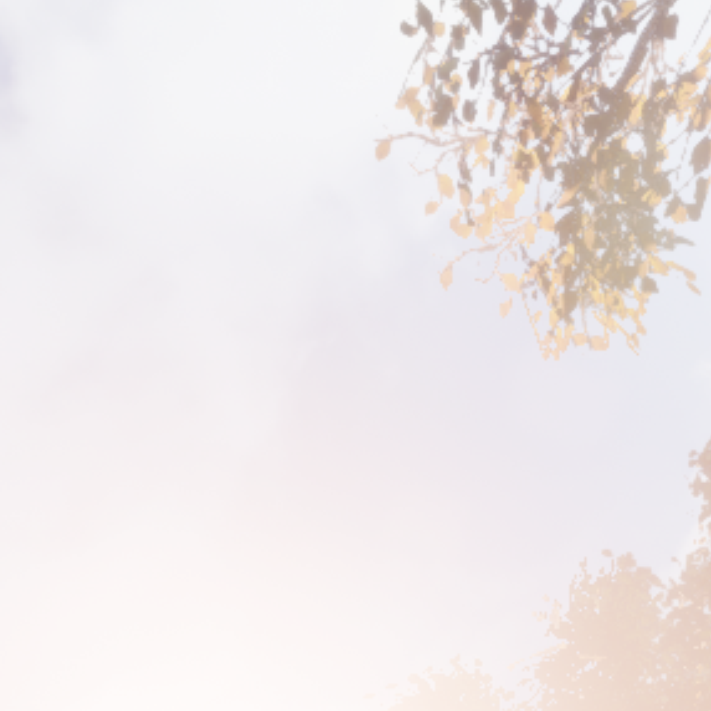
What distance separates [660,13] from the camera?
23812 millimetres

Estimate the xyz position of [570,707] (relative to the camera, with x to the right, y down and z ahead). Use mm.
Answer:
(19621, 31860, 66223)

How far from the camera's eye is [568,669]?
64856mm

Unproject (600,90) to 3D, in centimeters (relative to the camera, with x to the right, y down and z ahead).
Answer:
(719, -742, 2311)

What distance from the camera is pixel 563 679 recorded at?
63.7 m

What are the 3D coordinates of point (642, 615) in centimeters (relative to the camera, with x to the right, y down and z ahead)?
(2600, 2330, 6582)

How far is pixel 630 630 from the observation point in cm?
6593

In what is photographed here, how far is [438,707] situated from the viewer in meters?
68.5

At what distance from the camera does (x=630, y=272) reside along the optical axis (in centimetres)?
2744

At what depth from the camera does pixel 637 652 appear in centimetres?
6541

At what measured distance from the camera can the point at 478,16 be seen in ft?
67.1

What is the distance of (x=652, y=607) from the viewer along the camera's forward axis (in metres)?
71.8
